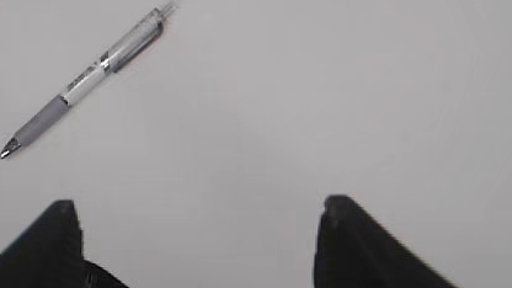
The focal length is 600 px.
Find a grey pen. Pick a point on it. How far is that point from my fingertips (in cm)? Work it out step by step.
Where the fingertips would meet: pixel (194, 215), depth ≈ 12.1 cm
Grey pen: pixel (147, 31), depth ≈ 39.0 cm
Ahead = object depth − fingertip depth = 39.0 − 12.1 = 26.9 cm
Right of the fingertips ≈ -3.3 cm
Down from the fingertips ≈ -6.2 cm
Total distance = √(ahead² + right² + down²) = √(26.9² + (-3.3)² + (-6.2)²) = 27.8 cm
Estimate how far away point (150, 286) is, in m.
0.374
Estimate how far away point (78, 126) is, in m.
0.394
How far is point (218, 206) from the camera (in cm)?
37.8
